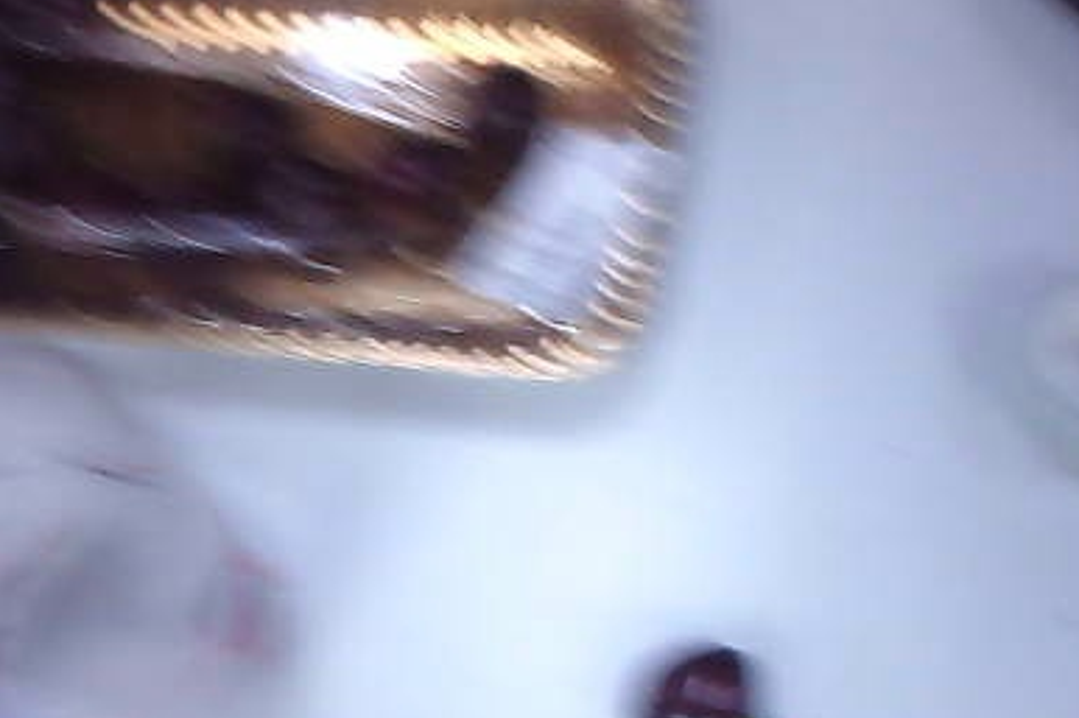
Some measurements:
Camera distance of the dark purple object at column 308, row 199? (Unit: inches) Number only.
13.2
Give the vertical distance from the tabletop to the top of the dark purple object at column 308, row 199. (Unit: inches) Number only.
0.8
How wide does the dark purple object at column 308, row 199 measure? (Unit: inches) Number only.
0.9
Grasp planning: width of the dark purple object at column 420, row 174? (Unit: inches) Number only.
0.8
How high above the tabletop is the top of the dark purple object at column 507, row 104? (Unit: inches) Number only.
1.2
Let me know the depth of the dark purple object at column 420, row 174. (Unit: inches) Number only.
13.0
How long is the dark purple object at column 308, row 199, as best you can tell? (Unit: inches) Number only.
1.3
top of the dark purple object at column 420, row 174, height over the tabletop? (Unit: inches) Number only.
1.0
